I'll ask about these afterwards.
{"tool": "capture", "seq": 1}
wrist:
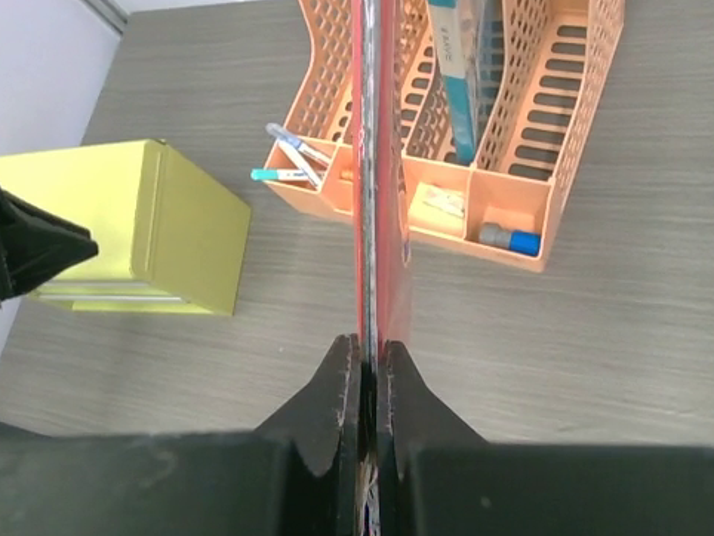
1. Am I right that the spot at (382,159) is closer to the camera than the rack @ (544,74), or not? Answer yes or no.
yes
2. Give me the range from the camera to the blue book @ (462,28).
Depth: 41.4 cm.
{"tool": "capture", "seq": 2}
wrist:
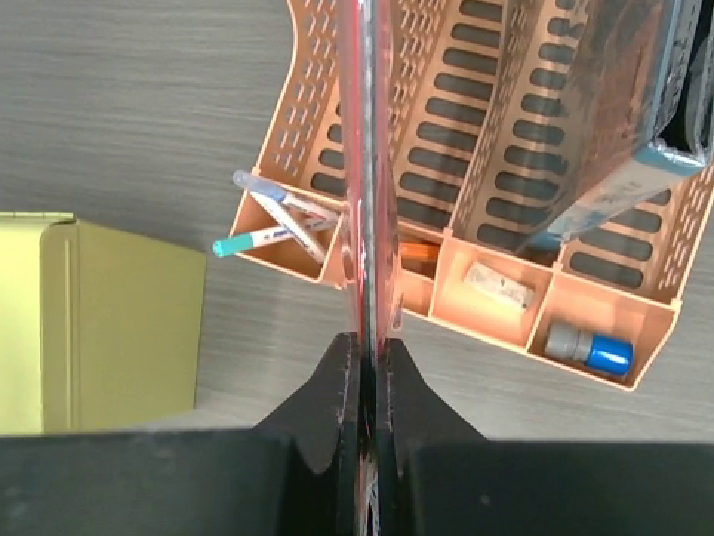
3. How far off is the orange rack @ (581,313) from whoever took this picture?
Maybe 46.1 cm.
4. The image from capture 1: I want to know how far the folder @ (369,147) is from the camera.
Around 9.8 cm.
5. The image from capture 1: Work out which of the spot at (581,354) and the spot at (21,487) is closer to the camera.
The spot at (21,487), it seems.
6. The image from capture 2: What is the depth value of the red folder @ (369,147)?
That's 9.7 cm.
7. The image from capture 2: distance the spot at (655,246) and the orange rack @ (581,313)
My estimate is 7.9 cm.
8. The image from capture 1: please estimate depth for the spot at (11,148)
Its depth is about 88.2 cm.
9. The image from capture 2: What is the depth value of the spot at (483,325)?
Looks like 46.4 cm.
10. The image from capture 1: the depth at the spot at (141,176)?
59.8 cm from the camera.
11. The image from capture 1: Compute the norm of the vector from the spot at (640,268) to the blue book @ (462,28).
~31.5 cm
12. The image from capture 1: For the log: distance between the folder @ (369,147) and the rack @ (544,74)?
Roughly 65.1 cm.
